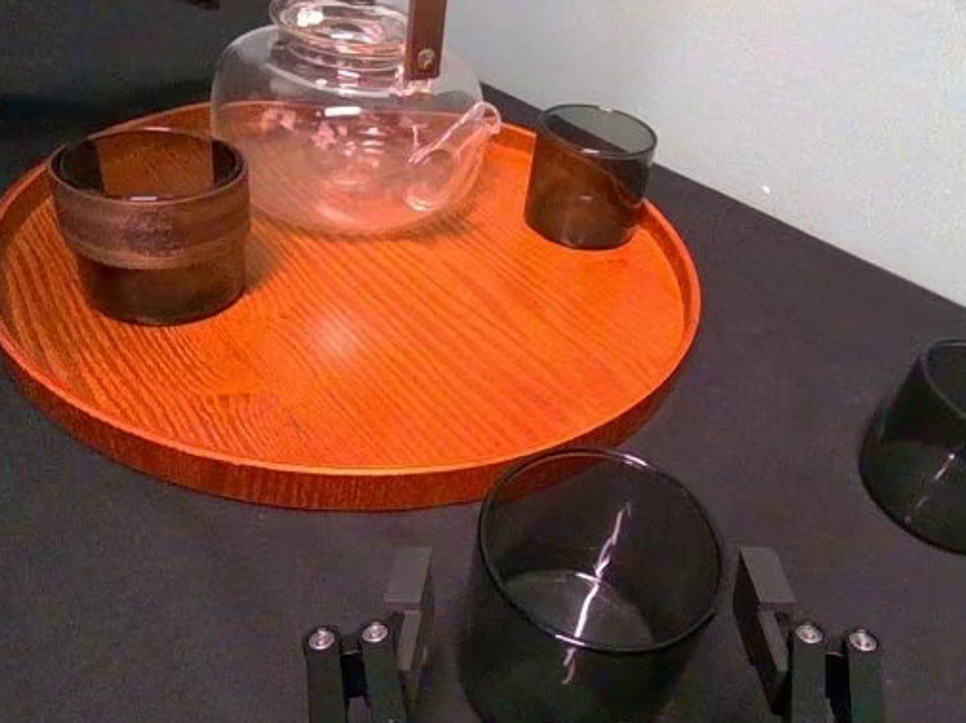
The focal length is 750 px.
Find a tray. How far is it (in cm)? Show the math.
Position in the image: (386, 336)
Edges: (2, 353), (701, 298)
Size in pixels = sqrt((701 - 2)^2 + (353 - 298)^2) = 701 px
Real size ≈ 28.6 cm
Depth = focal length * real size / size in pixels = 750 * 28.6 / 701 = 30.6 cm
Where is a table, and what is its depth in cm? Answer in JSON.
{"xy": [138, 680], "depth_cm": 19.9}
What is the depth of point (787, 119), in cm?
48.8
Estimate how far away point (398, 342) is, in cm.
32.7
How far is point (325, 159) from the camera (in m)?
0.35
